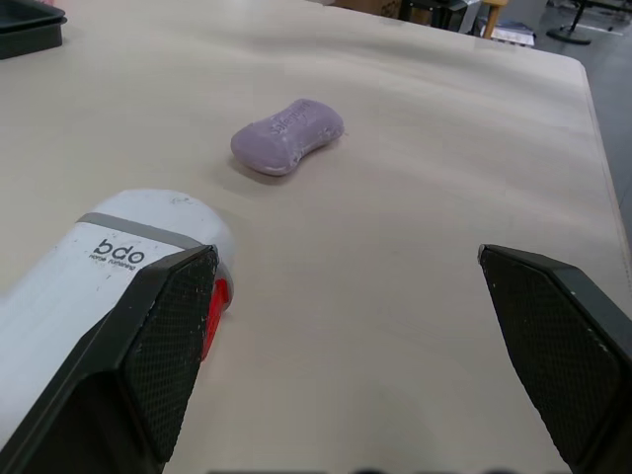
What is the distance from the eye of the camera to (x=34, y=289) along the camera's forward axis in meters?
0.124

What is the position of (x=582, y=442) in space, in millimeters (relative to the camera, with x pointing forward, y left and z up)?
(64, -45, -34)

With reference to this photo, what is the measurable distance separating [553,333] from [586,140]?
363 mm

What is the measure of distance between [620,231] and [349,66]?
0.296 metres

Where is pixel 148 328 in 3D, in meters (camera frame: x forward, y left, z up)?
(0.063, 0.028, -0.015)

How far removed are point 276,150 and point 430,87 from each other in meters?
0.243

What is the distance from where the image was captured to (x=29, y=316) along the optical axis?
0.117 metres

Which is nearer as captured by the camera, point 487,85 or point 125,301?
point 125,301

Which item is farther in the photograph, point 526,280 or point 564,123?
point 564,123

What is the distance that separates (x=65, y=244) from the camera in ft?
0.457

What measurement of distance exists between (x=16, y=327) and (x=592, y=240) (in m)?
0.293

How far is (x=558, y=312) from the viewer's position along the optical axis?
7.0 cm

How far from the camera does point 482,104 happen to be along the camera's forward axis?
384mm

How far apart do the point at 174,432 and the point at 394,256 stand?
0.157 metres

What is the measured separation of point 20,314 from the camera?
117mm

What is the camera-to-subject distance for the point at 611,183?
0.296m

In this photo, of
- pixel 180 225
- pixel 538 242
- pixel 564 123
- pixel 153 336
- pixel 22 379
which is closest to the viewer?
pixel 153 336

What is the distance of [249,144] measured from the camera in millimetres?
234

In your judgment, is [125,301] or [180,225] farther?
[180,225]

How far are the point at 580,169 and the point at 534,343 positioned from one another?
297 millimetres

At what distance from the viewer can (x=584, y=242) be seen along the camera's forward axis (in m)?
0.237

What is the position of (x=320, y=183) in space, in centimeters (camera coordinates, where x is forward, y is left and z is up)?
(25.2, -0.3, 3.7)

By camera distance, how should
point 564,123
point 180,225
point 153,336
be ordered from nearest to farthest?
point 153,336, point 180,225, point 564,123
